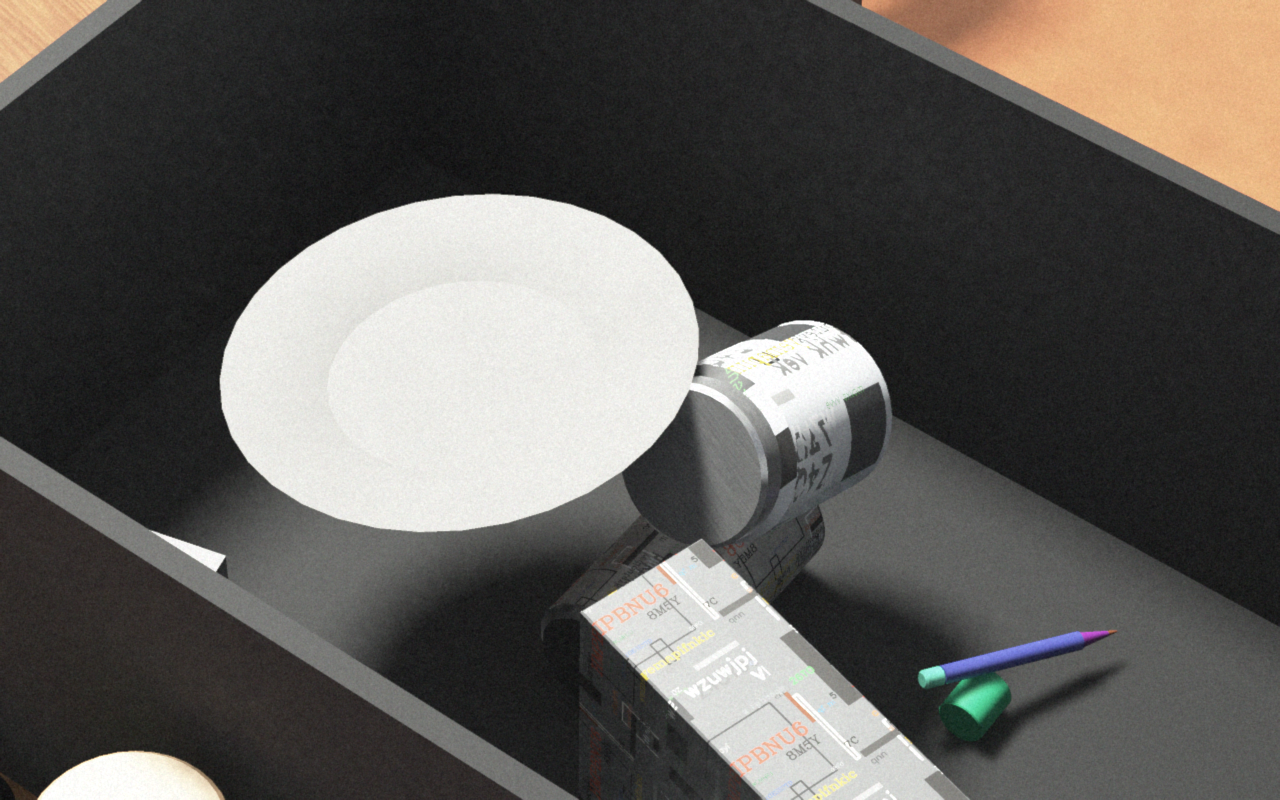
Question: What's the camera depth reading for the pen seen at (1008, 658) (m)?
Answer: 1.40 m or so.

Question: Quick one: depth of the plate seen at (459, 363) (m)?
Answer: The depth is 1.34 m.

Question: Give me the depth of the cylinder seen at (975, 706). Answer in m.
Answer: Close to 1.39 m.

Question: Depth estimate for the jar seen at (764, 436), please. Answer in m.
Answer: About 1.30 m.

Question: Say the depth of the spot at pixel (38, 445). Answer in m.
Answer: Depth: 1.47 m.

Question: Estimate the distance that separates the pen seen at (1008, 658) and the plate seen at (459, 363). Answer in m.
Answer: About 0.26 m apart.

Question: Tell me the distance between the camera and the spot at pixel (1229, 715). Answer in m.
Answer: Somewhere near 1.41 m.

